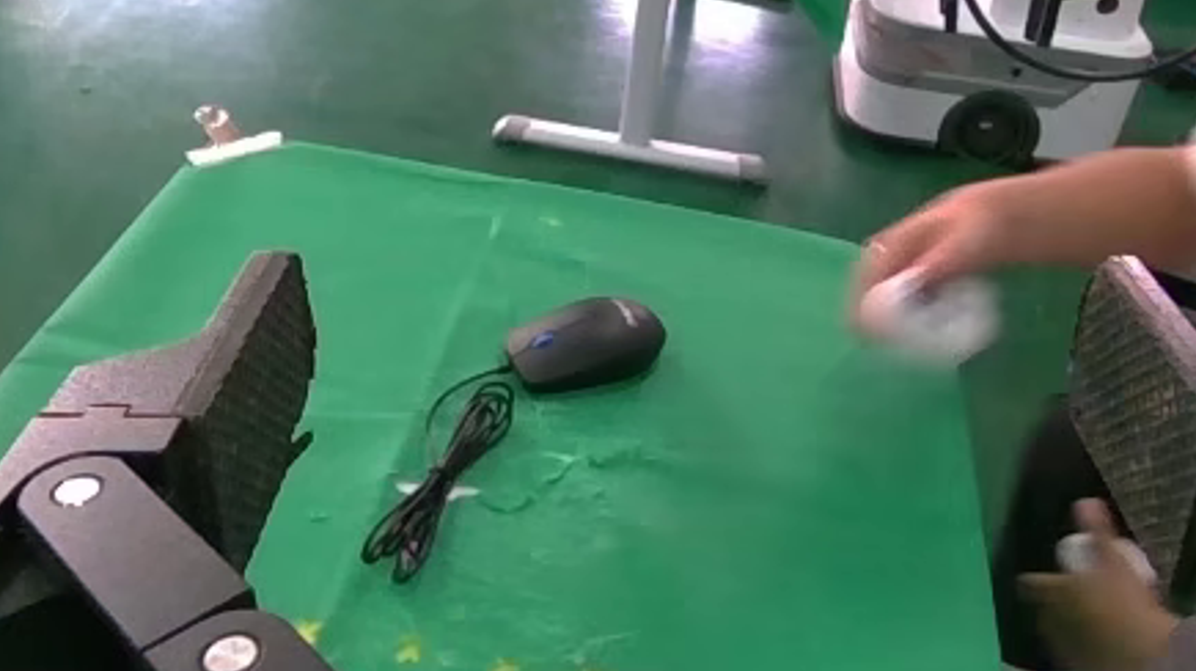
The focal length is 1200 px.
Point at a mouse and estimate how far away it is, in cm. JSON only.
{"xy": [581, 347], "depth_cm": 75.2}
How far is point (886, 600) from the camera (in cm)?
64.1
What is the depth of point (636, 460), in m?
0.714
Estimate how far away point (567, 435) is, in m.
0.726
